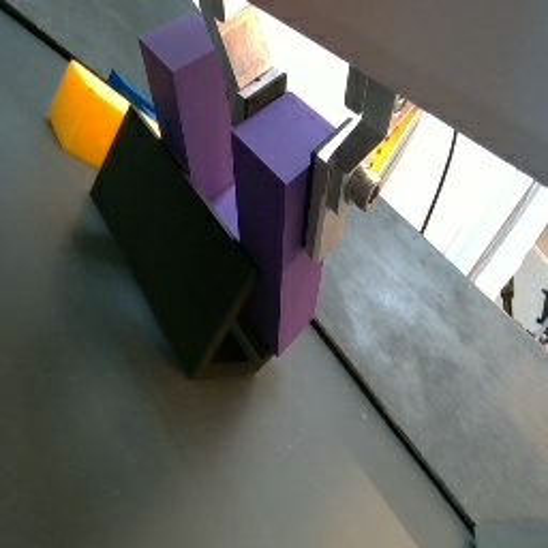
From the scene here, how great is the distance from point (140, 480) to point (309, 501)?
0.272 ft

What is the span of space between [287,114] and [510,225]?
475 mm

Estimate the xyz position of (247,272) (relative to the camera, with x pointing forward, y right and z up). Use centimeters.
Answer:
(14.3, -0.9, 0.1)

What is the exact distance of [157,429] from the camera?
0.388 feet

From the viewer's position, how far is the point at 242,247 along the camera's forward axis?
0.15 metres

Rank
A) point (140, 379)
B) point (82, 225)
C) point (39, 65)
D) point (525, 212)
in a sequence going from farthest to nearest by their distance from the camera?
point (525, 212) → point (39, 65) → point (82, 225) → point (140, 379)

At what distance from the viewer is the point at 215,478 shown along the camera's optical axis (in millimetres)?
121

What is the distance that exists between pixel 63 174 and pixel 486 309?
0.44m

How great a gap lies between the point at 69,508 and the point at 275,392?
132mm

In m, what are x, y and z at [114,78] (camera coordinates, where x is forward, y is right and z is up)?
(0.380, -0.175, 0.170)

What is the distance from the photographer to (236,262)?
0.477 ft

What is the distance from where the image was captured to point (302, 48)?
26.06 inches

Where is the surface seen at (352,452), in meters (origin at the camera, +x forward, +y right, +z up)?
(0.222, 0.056, -0.088)

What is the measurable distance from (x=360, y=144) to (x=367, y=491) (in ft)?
0.53

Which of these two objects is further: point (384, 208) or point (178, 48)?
point (384, 208)

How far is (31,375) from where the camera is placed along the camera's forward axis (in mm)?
98

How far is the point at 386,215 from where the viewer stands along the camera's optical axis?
1.524 ft

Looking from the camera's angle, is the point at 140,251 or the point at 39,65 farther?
the point at 39,65

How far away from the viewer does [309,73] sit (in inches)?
25.84

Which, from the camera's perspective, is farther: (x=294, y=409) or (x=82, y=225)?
(x=294, y=409)

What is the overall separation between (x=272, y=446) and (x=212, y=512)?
56 mm

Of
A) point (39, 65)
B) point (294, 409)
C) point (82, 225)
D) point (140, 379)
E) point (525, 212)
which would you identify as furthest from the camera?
point (525, 212)

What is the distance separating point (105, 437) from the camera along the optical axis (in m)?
0.10
